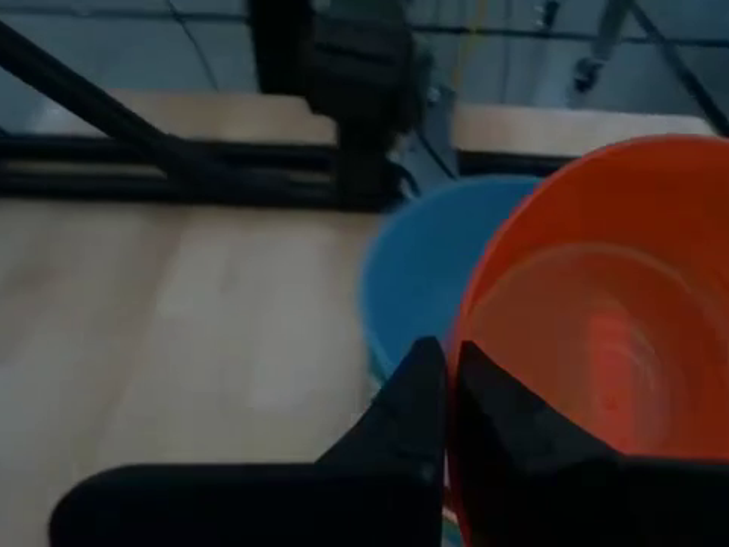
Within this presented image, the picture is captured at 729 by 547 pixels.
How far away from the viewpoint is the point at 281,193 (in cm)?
44.8

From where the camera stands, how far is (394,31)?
1.104 feet

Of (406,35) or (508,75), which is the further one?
(508,75)

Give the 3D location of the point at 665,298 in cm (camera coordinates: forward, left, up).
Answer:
(15.0, -9.5, -0.8)

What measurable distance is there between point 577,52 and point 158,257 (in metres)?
2.23

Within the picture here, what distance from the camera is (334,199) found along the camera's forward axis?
1.457 ft

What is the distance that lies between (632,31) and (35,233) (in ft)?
9.36

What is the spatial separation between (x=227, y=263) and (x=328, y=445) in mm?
178

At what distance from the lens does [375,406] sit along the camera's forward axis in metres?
0.07

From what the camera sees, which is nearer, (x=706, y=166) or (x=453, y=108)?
(x=706, y=166)

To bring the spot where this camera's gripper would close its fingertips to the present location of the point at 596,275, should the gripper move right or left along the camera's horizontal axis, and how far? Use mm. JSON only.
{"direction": "right", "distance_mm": 55}

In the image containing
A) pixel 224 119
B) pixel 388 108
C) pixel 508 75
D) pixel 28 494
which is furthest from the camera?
pixel 508 75

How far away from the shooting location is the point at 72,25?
214.5cm

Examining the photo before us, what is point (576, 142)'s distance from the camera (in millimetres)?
517

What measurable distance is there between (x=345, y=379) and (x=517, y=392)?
278 millimetres

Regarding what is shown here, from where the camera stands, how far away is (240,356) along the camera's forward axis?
0.36 metres

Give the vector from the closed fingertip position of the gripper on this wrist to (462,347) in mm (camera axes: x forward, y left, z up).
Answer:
(-13, -3, 4)

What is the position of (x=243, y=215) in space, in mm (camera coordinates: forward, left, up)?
(450, 108, 52)

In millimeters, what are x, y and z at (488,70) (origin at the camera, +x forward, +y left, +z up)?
(2017, -514, 839)

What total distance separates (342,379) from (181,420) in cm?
10.8

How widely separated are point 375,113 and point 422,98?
56 millimetres

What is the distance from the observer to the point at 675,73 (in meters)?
2.16

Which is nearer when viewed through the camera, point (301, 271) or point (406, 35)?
point (406, 35)

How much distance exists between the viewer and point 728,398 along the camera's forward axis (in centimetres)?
14.7

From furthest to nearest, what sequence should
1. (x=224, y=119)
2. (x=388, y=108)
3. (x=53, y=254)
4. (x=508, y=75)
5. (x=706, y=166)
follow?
1. (x=508, y=75)
2. (x=224, y=119)
3. (x=53, y=254)
4. (x=388, y=108)
5. (x=706, y=166)

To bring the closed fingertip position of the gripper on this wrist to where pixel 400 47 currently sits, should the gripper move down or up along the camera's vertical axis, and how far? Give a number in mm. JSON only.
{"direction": "up", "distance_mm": 175}

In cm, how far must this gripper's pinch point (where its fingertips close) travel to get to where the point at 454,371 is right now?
2.2
